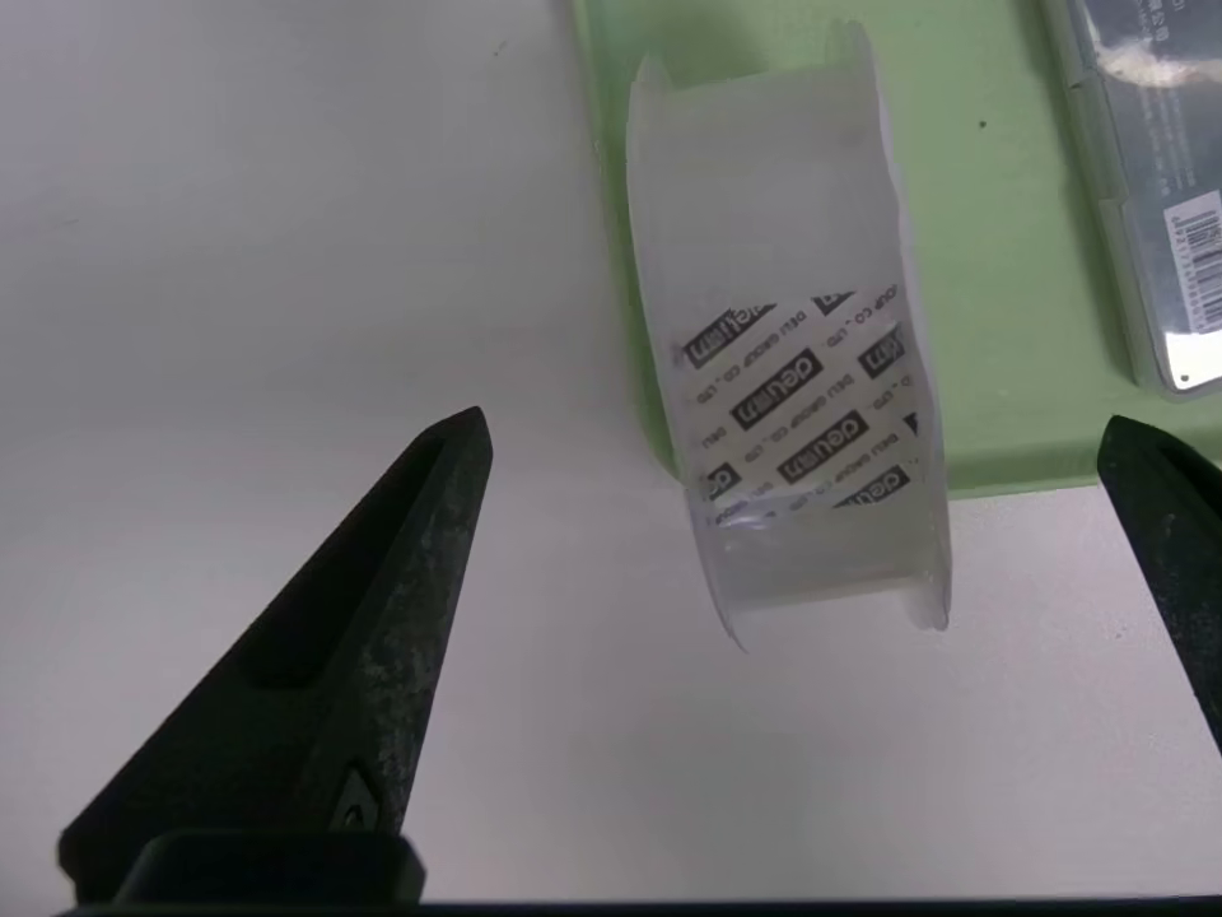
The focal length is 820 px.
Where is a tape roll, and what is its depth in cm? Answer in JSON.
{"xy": [796, 396], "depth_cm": 10.9}
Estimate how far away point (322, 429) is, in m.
0.217
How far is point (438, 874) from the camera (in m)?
0.256
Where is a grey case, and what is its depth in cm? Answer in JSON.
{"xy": [1190, 218], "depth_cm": 17.8}
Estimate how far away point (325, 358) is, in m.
0.212
